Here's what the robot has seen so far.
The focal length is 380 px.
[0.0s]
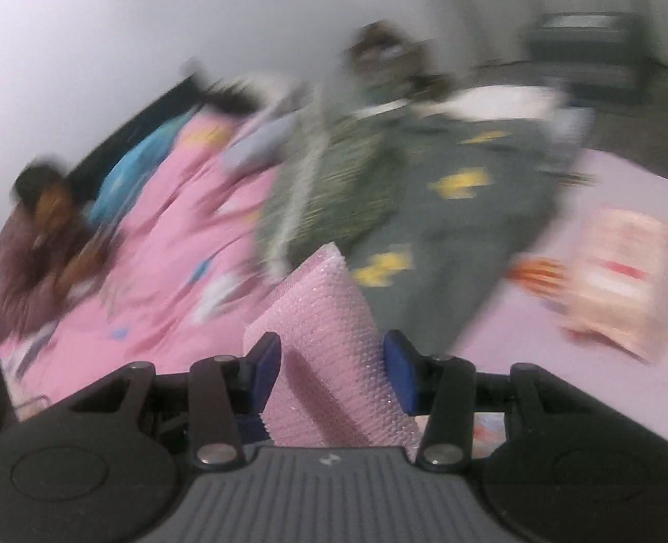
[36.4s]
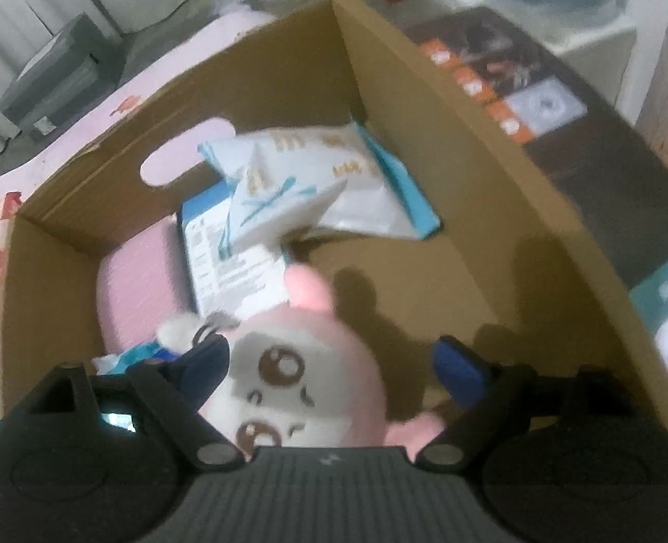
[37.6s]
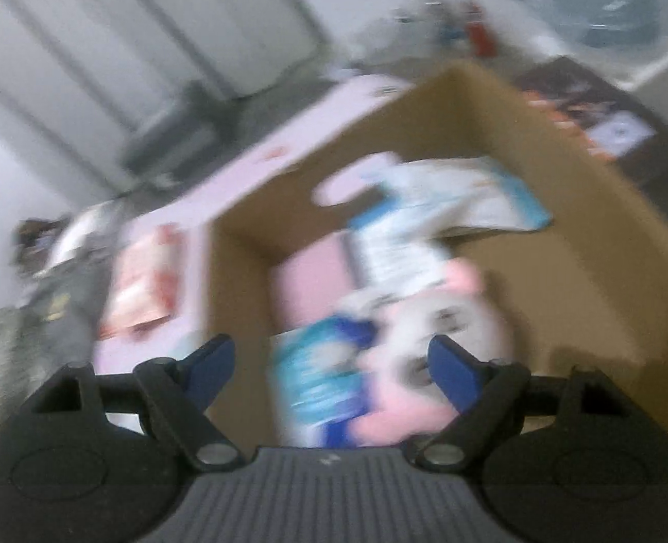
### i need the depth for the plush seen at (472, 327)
Around 22.0 cm

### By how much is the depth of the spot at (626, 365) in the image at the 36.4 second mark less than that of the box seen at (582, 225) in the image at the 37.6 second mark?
13.6 cm

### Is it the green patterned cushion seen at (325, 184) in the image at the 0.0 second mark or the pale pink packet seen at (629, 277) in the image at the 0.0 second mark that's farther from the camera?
The green patterned cushion

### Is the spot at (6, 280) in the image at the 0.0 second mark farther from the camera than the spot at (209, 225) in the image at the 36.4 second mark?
Yes

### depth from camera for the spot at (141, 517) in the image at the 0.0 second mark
Around 4.2 cm

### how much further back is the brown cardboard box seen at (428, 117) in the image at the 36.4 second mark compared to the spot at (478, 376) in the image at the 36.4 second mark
Around 6.9 cm

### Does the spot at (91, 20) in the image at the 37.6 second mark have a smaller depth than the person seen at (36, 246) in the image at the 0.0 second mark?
No

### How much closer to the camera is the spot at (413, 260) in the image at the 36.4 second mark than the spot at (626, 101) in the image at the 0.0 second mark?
97.0 cm

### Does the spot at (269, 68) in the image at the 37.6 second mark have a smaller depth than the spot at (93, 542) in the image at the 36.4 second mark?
No

